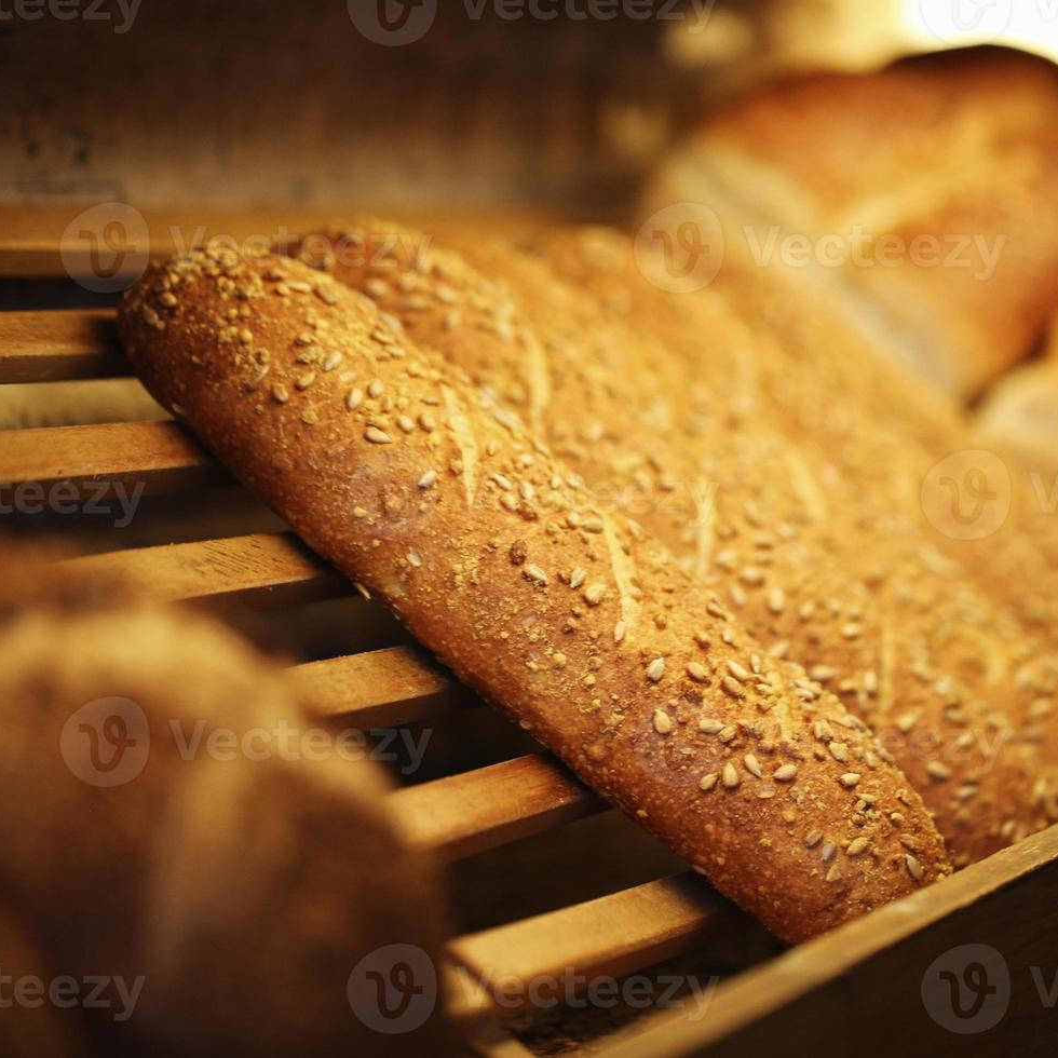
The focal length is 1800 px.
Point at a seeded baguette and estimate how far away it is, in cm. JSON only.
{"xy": [882, 651], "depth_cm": 65.7}
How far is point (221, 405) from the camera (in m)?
0.58
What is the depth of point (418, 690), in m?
0.56
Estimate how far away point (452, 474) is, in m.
0.58
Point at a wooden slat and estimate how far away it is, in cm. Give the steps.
Pixel: (587, 941)
Endpoints: (453, 976), (723, 899)
Apparent size = sqrt((723 - 453)**2 + (976 - 899)**2) = 281 px
True size ~ 8.2 cm
Depth = focal length * true size / apparent size = 1800 * 8.2 / 281 = 52.5 cm
